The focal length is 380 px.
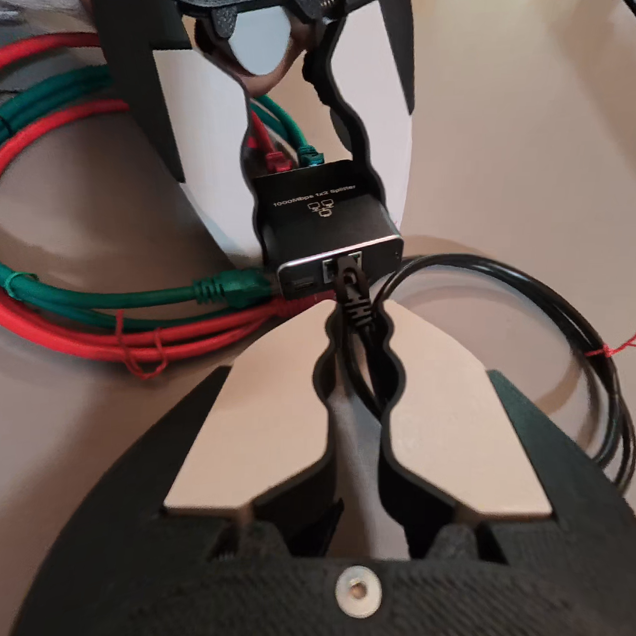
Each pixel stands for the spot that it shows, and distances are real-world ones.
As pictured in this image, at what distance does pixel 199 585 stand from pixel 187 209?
0.184 m

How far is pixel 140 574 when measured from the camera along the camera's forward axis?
0.190ft

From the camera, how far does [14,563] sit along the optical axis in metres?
0.137

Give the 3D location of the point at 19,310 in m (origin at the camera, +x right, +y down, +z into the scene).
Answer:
(-0.115, -0.002, 0.167)

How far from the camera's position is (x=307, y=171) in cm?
17.5

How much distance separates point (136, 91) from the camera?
132 mm

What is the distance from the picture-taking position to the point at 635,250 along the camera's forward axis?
0.237m

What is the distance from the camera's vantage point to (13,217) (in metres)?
0.192

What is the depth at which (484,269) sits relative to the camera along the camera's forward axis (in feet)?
0.671

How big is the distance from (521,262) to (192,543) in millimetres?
225

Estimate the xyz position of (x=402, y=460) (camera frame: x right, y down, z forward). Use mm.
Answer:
(17, 27, 71)

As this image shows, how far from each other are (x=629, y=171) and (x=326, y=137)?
0.235 metres

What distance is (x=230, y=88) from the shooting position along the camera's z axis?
0.452 ft

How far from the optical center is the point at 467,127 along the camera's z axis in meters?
0.265

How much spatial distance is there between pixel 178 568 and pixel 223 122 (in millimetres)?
135

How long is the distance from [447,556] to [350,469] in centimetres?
10.9

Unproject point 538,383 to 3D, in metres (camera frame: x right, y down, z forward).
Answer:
(0.116, 0.034, 0.187)
